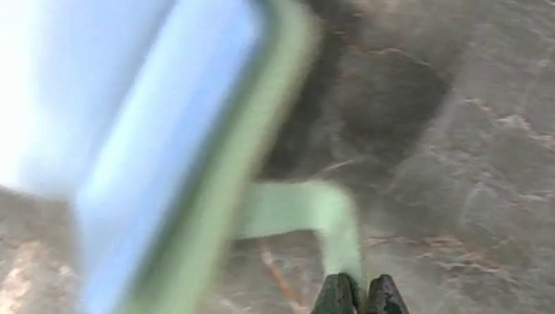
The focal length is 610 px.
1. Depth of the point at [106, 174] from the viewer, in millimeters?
185
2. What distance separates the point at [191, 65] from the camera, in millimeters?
169
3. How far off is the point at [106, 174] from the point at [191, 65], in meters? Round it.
0.04
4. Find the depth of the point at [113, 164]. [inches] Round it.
7
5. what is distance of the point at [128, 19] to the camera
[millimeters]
185
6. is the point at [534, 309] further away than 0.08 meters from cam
yes
